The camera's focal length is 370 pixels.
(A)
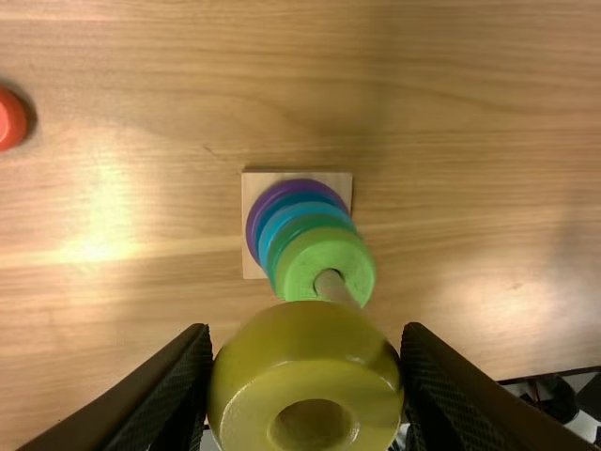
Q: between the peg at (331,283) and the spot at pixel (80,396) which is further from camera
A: Comparing how far the peg at (331,283) and the spot at pixel (80,396) are from the camera, the farther is the spot at pixel (80,396).
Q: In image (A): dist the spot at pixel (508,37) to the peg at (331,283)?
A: A straight line from the spot at pixel (508,37) to the peg at (331,283) would be 25.8 centimetres long.
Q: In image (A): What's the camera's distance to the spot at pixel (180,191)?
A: Relative to the camera, the spot at pixel (180,191) sits at a depth of 28.0 centimetres.
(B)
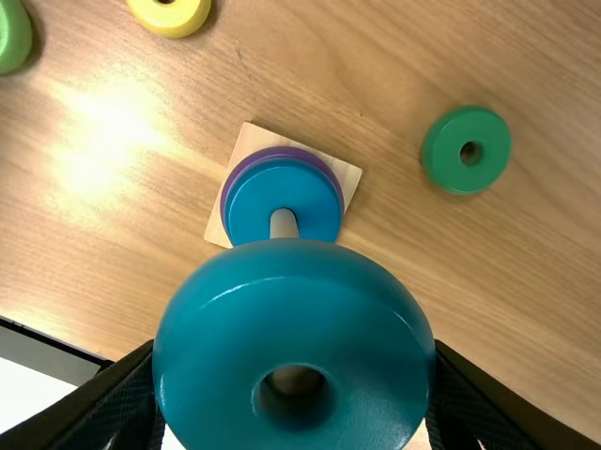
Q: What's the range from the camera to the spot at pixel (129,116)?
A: From the viewpoint of this photo, the spot at pixel (129,116) is 24.0 centimetres away.
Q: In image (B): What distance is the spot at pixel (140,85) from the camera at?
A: The spot at pixel (140,85) is at a depth of 23.5 centimetres.
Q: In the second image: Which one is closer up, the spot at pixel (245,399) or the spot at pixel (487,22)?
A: Of the spot at pixel (245,399) and the spot at pixel (487,22), nearest the camera position is the spot at pixel (245,399).
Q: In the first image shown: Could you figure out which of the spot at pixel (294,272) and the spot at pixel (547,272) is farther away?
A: Comparing the spot at pixel (294,272) with the spot at pixel (547,272), the object at greater depth is the spot at pixel (547,272).
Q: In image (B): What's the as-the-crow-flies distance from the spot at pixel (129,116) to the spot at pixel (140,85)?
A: Taking depth into account, the spot at pixel (129,116) and the spot at pixel (140,85) are 2.2 centimetres apart.
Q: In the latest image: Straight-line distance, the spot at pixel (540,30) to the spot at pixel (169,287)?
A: Measured in 3D, the distance from the spot at pixel (540,30) to the spot at pixel (169,287) is 31.4 centimetres.
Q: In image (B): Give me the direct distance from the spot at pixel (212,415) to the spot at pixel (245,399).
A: Going straight from the spot at pixel (212,415) to the spot at pixel (245,399) covers 0.8 centimetres.
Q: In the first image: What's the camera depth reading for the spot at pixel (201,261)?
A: The depth of the spot at pixel (201,261) is 29.9 centimetres.
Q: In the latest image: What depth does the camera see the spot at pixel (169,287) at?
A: In camera coordinates, the spot at pixel (169,287) has a depth of 27.9 centimetres.
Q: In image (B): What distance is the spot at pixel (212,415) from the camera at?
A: The spot at pixel (212,415) has a depth from the camera of 7.8 centimetres.
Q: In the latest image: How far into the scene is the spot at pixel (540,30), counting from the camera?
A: The range from the camera to the spot at pixel (540,30) is 23.7 centimetres.
